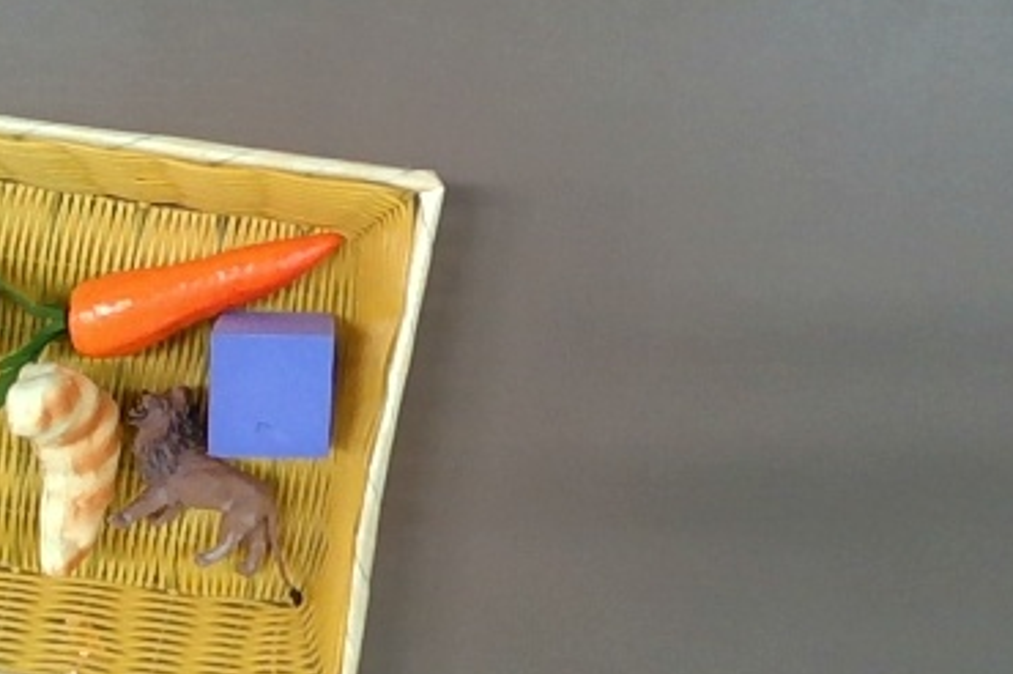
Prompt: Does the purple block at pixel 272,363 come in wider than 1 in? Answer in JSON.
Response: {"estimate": true}

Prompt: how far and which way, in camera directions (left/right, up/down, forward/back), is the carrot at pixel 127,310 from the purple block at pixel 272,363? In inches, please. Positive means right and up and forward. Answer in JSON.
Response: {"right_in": -3.0, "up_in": 1.0, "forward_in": 0.7}

